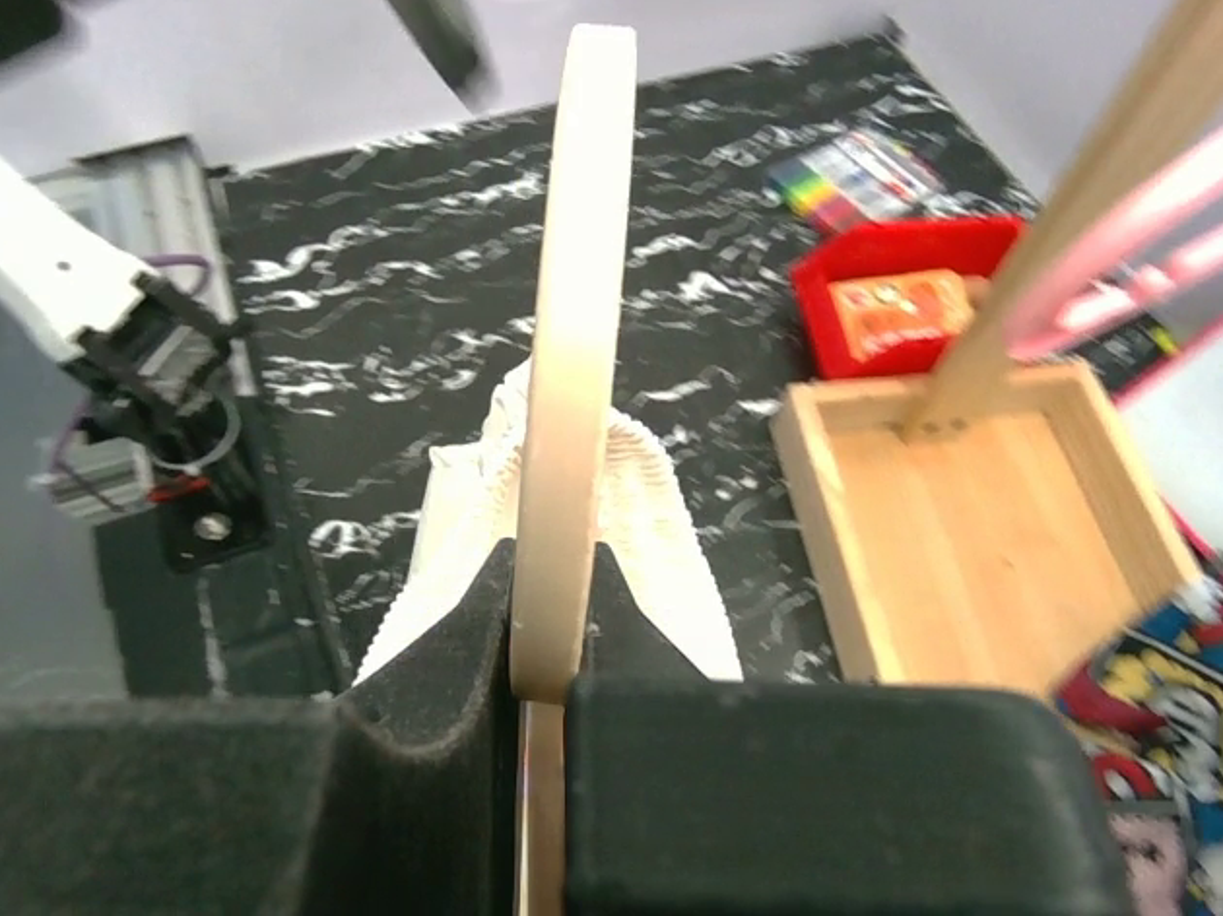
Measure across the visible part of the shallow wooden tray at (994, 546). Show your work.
Physical size ≈ 24.6 cm
Edge pixels: (805, 547), (1171, 520)
Size in pixels = √((1171 − 805)² + (547 − 520)²) = 367 px
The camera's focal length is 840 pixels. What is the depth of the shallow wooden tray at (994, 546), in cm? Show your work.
Distance from the camera = focal length × physical size ÷ size in pixels = 840 × 24.6 ÷ 367 = 56.3 cm
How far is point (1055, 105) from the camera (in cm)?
76.5
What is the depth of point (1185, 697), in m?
0.525
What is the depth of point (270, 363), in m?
0.644
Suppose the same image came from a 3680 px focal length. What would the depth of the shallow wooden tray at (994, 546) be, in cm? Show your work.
Distance from the camera = focal length × physical size ÷ size in pixels = 3680 × 24.6 ÷ 367 = 246.7 cm
